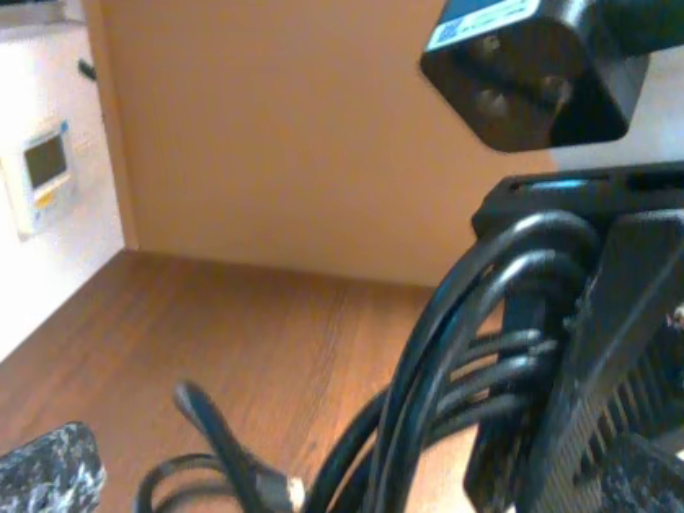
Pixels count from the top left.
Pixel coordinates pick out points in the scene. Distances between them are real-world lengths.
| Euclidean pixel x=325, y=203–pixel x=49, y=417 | 0.49 m |
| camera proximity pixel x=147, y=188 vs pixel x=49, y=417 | pixel x=49, y=417 |
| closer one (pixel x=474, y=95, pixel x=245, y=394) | pixel x=474, y=95 |
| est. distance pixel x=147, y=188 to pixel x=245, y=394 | 0.44 m |
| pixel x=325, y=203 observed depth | 0.87 m |
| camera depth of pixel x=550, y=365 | 0.13 m |
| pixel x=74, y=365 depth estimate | 0.69 m |
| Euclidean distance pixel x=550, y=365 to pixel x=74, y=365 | 0.70 m |
